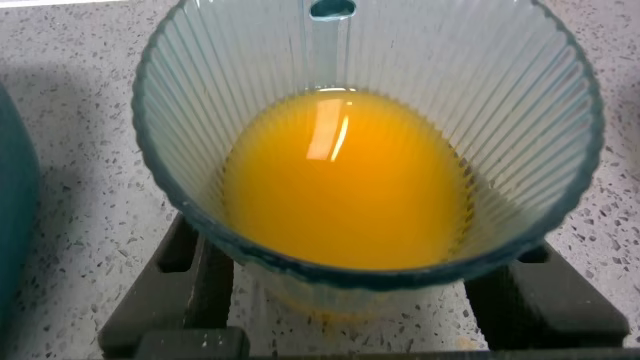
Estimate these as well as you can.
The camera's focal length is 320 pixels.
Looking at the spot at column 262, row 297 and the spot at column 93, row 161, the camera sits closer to the spot at column 262, row 297.
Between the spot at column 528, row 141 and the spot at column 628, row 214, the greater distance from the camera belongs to the spot at column 628, row 214.
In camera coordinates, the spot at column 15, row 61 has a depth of 0.224 metres.
